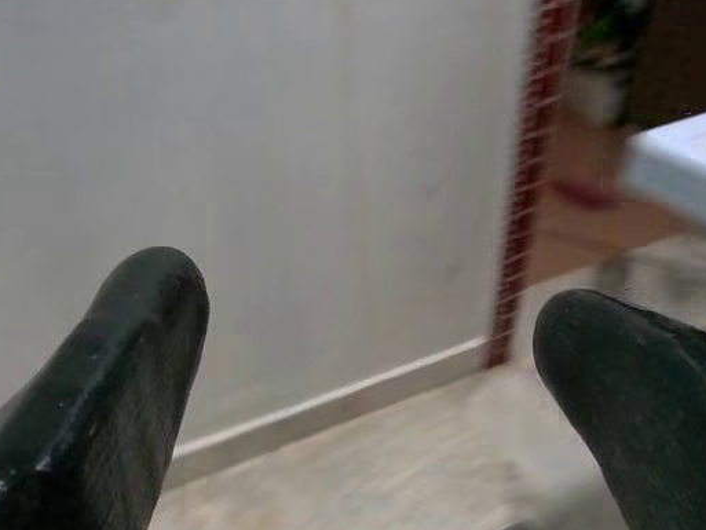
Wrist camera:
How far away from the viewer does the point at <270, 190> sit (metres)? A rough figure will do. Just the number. 0.78
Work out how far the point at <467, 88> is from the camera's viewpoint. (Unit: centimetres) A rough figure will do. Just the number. 84
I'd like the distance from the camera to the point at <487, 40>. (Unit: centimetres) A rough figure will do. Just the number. 82
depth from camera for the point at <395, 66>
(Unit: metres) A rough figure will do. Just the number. 0.78
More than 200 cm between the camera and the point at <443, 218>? No.
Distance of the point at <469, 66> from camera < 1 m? Yes.
